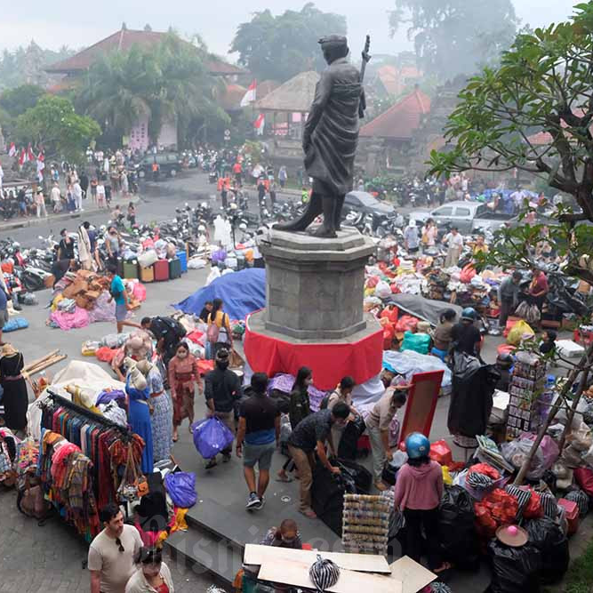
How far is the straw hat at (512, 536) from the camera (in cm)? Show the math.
Opposite edges: (495, 536), (528, 536)
Physical size ≈ 28.9 cm
Size in the image = 528 - 495 = 33 px
Focal length ≈ 670 px
Distance = focal length × physical size / size in the image = 670 × 28.9 / 33 = 586.8 cm
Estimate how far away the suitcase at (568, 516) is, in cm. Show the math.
Opposite edges: (561, 498), (574, 533)
Physical size ≈ 37.2 cm
Size in the image = √((574 - 561)² + (533 - 498)²) = 37 px
Distance = focal length × physical size / size in the image = 670 × 37.2 / 37 = 673.6 cm
